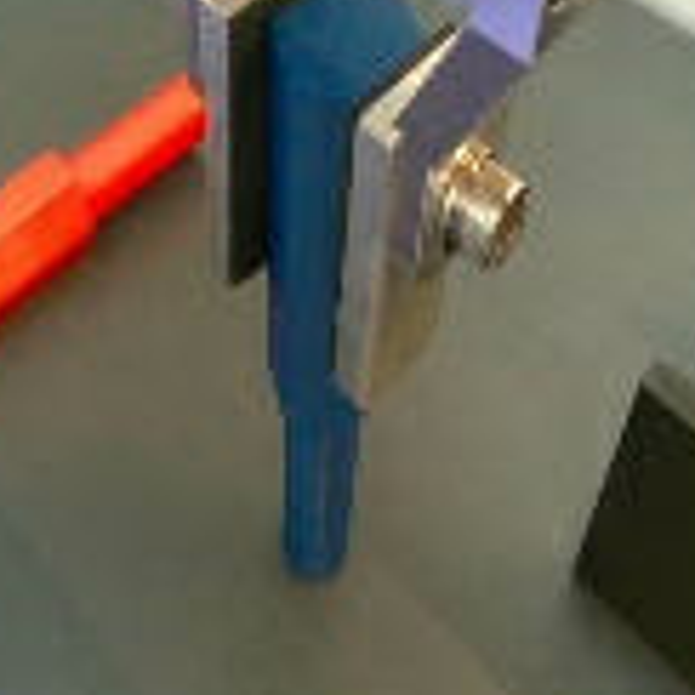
What depth would a depth sensor at the camera report for pixel 356,686 in inches? Just the number.
7.3
Given 18 inches, is pixel 145,230 nearer the camera than that?
Yep
How far off is pixel 190,430 from whoever took this picture in inches? Just the number.
8.5
Could you work out the distance between pixel 356,686 and pixel 145,230 in inches? Just the number.
4.7
